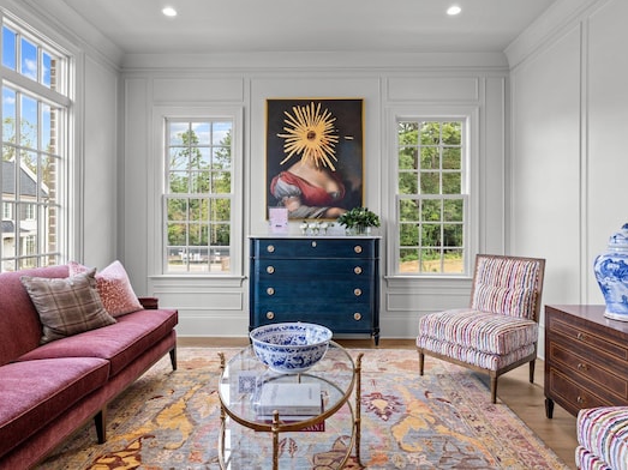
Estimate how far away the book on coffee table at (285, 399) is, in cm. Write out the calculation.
Opposite edges: (256, 403), (322, 403)
True size: about 30.4 cm
Size in the image = 322 - 256 = 66 px
Focal length: about 420 px
Depth = focal length * true size / size in the image = 420 * 30.4 / 66 = 193.5 cm
